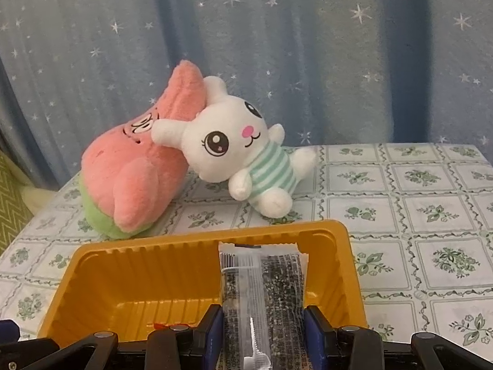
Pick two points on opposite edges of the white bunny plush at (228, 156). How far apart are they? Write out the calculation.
Physical size ≈ 10.2 cm
Endpoints: (210, 181), (260, 115)
Apparent size = sqrt((260 - 210)^2 + (181 - 115)^2) = 83 px
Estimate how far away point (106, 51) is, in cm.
69.4
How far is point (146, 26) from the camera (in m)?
0.648
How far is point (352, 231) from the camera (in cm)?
39.2
